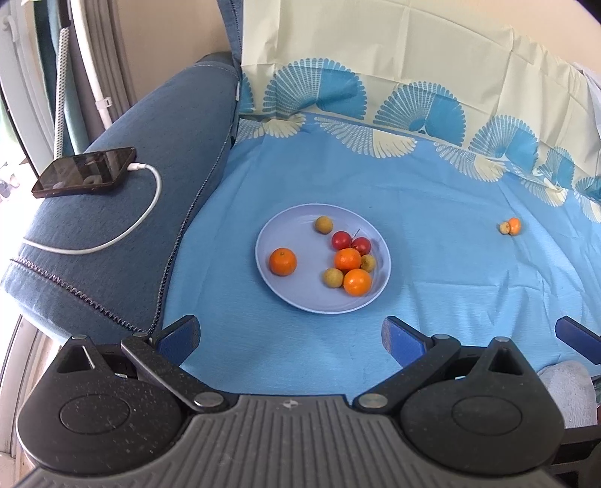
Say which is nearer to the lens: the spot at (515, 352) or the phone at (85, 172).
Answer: spot at (515, 352)
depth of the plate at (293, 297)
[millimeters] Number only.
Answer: 366
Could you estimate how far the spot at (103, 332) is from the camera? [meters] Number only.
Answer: 0.22
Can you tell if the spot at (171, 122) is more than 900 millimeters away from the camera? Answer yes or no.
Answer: No
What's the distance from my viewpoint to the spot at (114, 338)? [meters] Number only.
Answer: 0.23
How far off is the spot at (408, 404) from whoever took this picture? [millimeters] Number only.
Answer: 56
